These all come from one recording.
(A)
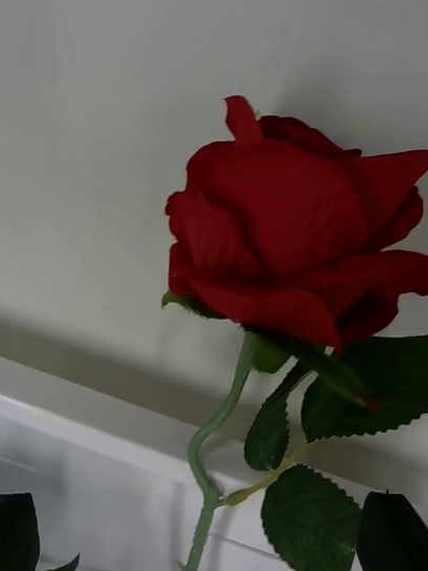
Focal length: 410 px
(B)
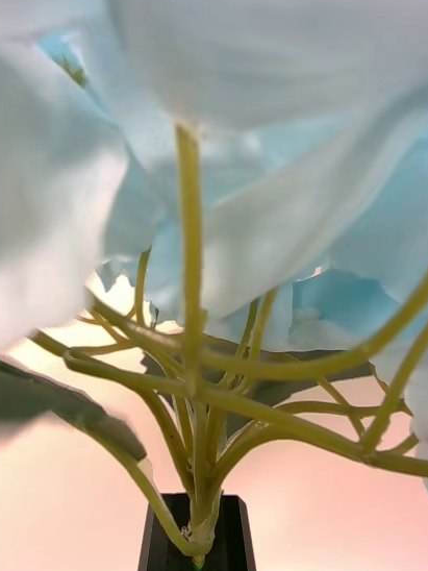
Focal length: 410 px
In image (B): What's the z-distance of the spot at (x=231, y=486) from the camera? 201 mm
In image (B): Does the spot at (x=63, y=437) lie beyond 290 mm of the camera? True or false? False
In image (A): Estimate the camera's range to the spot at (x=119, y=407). 180 mm
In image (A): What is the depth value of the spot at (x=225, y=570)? 232 mm
